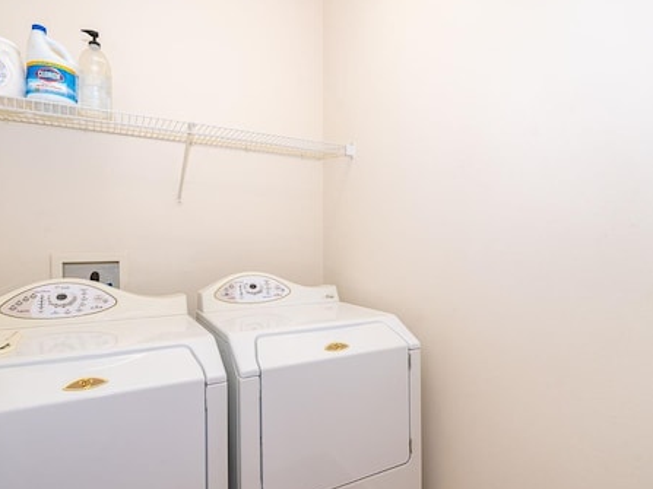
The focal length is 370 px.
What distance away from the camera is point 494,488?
4.59 ft

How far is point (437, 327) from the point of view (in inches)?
62.7

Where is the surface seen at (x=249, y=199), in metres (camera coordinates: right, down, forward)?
(-0.44, -0.25, 2.05)

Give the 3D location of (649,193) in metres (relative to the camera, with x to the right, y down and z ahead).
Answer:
(0.86, -0.14, 1.02)

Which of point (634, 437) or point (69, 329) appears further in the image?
point (69, 329)

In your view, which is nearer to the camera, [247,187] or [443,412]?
[443,412]

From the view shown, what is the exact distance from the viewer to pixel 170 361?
109cm

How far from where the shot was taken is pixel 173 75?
1.82m

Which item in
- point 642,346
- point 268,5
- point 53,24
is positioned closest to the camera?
point 642,346

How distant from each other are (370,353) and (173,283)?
41.8 inches

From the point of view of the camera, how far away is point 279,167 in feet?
7.03

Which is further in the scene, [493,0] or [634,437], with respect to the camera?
[493,0]

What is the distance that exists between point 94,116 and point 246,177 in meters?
0.76

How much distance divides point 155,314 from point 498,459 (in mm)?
1419

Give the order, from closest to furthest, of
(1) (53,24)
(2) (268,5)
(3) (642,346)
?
(3) (642,346), (1) (53,24), (2) (268,5)

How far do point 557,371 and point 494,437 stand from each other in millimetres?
376

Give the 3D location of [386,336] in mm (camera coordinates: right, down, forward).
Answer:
(230, 361, 1457)

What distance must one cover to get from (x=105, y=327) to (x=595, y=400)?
1616mm

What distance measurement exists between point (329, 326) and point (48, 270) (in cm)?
124

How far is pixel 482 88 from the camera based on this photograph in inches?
55.7

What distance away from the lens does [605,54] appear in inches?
43.1

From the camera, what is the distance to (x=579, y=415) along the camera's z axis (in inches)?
46.0

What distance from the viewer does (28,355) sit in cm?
99
